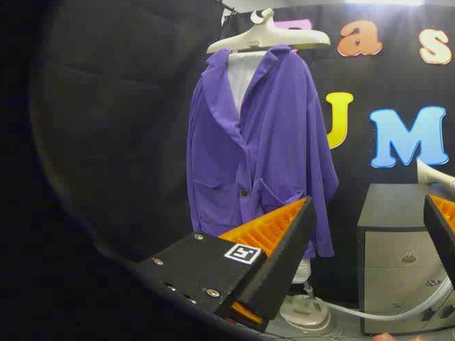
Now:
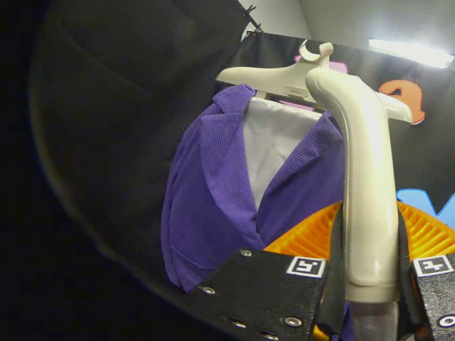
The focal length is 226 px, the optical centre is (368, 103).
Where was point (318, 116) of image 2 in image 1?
[264, 52]
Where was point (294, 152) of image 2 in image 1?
[254, 75]
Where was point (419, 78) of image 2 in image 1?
[373, 16]
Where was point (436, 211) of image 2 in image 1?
[408, 128]
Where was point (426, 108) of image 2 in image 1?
[382, 39]
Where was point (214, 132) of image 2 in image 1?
[210, 79]
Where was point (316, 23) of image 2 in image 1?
out of view
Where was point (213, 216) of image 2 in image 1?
[216, 130]
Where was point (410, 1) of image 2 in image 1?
out of view
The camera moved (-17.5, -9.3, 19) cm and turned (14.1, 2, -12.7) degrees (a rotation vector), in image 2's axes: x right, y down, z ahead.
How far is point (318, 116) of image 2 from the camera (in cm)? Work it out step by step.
Same point in image 1: (264, 52)
Lens distortion: too large to triangulate
Depth by eye ≈ 34.8 cm
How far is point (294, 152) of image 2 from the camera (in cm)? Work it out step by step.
Same point in image 1: (254, 75)
Lens distortion: too large to triangulate
Depth by eye ≈ 29.2 cm
